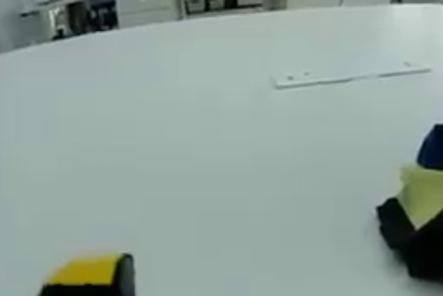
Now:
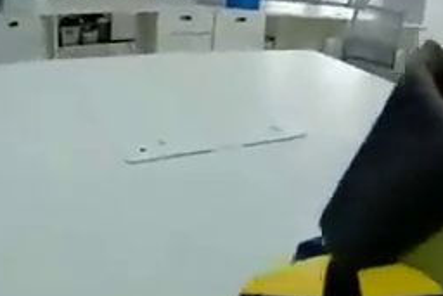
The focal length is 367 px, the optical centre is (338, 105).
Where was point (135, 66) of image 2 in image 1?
[269, 20]
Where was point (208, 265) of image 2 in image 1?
[349, 157]
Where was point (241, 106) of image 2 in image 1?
[375, 48]
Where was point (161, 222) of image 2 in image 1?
[311, 128]
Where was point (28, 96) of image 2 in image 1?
[178, 46]
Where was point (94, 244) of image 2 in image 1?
[253, 144]
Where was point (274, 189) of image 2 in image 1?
[404, 108]
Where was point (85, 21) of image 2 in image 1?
out of view
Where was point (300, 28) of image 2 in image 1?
out of view
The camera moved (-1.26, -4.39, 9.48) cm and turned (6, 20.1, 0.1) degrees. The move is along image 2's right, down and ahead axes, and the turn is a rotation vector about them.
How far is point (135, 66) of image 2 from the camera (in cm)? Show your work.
Match in image 1: (269, 20)
Lens distortion: too large to triangulate
Depth by eye ≈ 81.3 cm
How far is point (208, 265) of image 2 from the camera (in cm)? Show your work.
Match in image 1: (349, 157)
Lens distortion: too large to triangulate
Depth by eye ≈ 29.8 cm
